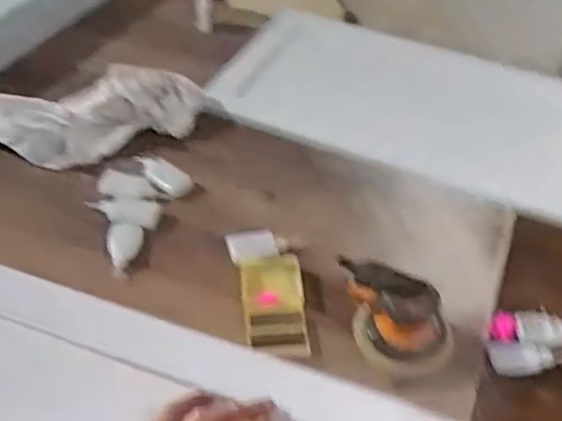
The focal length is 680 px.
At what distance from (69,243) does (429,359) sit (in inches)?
18.42

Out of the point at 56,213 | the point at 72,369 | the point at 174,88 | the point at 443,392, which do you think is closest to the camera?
the point at 72,369

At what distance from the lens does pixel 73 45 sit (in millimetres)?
1090

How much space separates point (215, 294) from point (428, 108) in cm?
66.5

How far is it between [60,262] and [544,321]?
1.982ft

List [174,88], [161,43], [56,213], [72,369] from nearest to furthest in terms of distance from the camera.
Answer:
1. [72,369]
2. [56,213]
3. [174,88]
4. [161,43]

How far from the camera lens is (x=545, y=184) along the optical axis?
53.21 inches

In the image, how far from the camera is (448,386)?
2.569 ft

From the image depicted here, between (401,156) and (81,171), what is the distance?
2.124 ft

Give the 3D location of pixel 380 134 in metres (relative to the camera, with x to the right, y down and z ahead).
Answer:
(0.193, -0.148, 1.319)

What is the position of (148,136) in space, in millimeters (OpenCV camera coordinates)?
(-193, -108, 1000)

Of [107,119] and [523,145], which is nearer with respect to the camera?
[107,119]

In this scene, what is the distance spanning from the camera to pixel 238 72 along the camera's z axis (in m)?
1.28

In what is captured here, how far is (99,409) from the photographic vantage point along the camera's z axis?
0.56 metres

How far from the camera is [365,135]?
132.8 centimetres

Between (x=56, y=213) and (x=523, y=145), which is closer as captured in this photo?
(x=56, y=213)

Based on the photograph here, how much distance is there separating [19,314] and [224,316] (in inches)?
10.38

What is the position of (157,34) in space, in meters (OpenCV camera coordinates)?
(-0.220, -0.313, 1.219)

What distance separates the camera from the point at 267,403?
552mm

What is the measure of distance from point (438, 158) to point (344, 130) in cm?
19.6

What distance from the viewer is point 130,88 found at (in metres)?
1.01

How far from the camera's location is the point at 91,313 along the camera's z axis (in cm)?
60.2

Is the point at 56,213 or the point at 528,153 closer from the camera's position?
the point at 56,213
